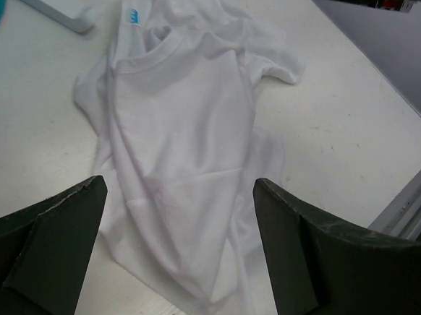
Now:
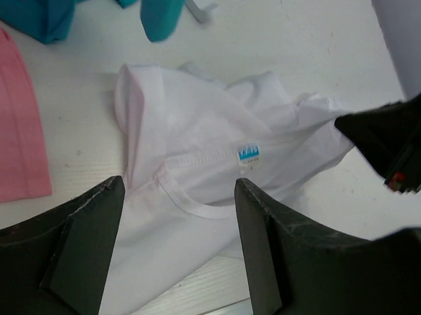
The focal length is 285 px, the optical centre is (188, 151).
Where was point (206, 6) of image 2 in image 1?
[78, 12]
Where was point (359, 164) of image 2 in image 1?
[326, 113]
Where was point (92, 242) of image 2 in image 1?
on the gripper
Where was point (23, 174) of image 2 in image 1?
out of view
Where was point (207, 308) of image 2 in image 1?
out of view
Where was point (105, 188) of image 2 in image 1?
on the gripper
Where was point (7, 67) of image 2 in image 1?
out of view
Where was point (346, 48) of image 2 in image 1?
[259, 1]
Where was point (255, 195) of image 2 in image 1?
on the gripper
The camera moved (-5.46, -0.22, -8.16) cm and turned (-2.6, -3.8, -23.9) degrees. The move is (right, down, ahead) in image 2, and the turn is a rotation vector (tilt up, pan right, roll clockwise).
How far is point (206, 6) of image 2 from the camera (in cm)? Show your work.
In image 1: (78, 12)
Lens distortion: small
With the camera's turn undone = (78, 12) rotated by (2.6, 3.8, 23.9) degrees = (164, -31)
Disparity in x = 164 - 206 = -42 px
Pixels from centre = 164 - 188 = -24 px
Depth = (focal length * move right - pixels from centre * move ahead) / disparity = (285 * (-5.46) - (-24) * (-8.16)) / (-42) = (-1556.1 - 195.84) / (-42) = -1751.94 / (-42) = 41.7 cm
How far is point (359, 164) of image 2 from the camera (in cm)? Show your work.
In image 1: (326, 113)
Lens distortion: small
With the camera's turn undone = (326, 113) rotated by (2.6, 3.8, 23.9) degrees = (357, 164)
Disparity in x = 357 - 359 = -2 px, too small to triangulate
Depth by eye ≈ 49.1 cm
